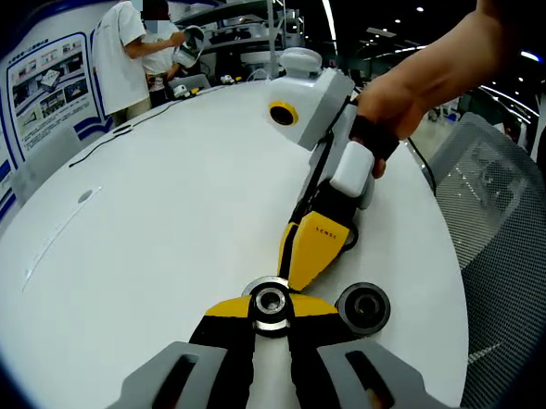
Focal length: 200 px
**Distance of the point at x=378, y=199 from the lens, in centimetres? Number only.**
22.2

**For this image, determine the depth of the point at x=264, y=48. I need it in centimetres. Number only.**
208.0

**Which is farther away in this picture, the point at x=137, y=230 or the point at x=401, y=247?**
point at x=137, y=230

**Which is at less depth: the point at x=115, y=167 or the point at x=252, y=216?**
point at x=252, y=216

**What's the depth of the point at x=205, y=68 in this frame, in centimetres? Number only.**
214.1

